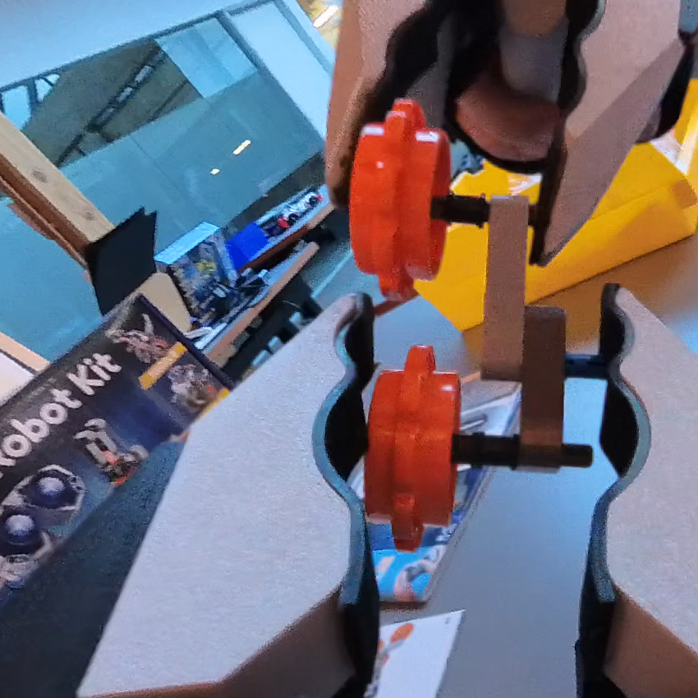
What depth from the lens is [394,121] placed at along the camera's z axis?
0.124 m

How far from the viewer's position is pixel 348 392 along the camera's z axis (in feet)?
0.345

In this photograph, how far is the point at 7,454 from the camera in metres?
0.434

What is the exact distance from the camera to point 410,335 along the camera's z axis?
0.790 metres

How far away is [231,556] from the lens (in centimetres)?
8.0

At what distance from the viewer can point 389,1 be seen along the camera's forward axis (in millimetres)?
149

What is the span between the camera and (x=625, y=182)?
0.478m

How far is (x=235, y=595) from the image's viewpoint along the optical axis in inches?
2.97

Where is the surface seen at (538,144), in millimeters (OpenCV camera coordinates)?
(67, -71, 219)

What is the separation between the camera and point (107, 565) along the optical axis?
82mm
